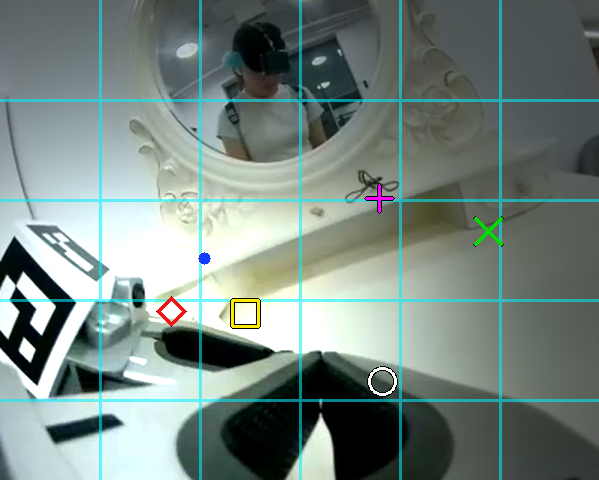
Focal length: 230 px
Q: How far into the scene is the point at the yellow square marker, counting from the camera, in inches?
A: 13.7
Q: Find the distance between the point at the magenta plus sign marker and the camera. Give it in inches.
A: 11.0
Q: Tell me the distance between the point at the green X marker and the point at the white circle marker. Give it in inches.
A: 11.6
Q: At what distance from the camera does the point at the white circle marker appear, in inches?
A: 2.3
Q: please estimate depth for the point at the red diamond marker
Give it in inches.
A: 12.0
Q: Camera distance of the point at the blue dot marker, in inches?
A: 16.4
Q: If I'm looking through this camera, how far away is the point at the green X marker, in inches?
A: 9.5
